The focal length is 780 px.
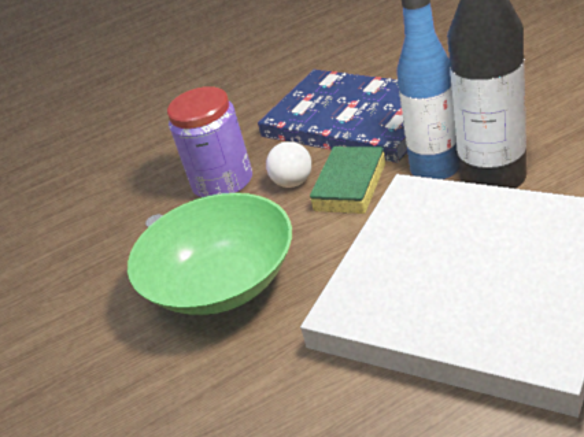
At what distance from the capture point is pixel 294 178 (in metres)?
0.964

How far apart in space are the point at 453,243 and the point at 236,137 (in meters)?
0.316

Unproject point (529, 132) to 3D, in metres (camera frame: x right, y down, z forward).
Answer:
(0.295, -0.107, 0.979)

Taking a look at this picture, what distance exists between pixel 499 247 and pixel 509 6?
24.0 centimetres

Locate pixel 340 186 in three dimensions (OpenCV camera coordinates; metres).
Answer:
(0.058, -0.037, 0.930)

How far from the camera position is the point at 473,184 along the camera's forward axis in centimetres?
90.3

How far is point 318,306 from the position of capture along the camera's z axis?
2.540 feet

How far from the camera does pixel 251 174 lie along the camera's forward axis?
3.354 ft

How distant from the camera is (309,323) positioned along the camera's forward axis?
75.8cm

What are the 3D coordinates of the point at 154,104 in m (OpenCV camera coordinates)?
(-0.220, -0.181, 1.249)

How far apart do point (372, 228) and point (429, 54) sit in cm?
19.7

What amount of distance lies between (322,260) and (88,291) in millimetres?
281

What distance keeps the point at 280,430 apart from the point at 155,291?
23.3cm

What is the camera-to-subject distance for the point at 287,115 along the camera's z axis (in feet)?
3.570

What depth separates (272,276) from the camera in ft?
2.636

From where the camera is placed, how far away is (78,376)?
2.665 feet

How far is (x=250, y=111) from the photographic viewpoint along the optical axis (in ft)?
3.828
